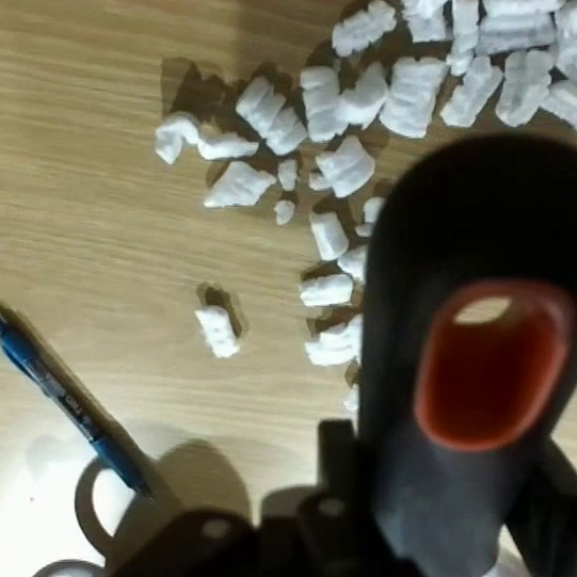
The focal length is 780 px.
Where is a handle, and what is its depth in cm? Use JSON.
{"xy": [503, 225], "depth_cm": 9.9}
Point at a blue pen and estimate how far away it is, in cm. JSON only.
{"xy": [19, 348], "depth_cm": 42.0}
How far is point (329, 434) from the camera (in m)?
0.158
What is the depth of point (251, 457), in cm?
44.6
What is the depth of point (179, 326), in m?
0.407
